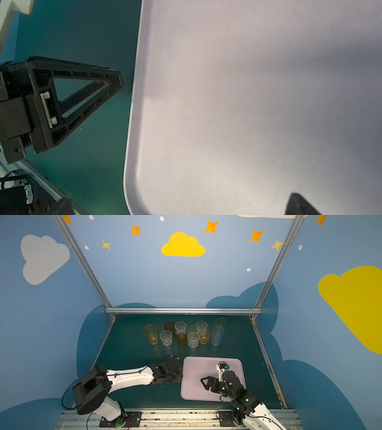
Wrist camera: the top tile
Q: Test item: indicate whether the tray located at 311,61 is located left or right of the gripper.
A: Right
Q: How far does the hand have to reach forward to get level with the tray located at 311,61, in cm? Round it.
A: 7 cm
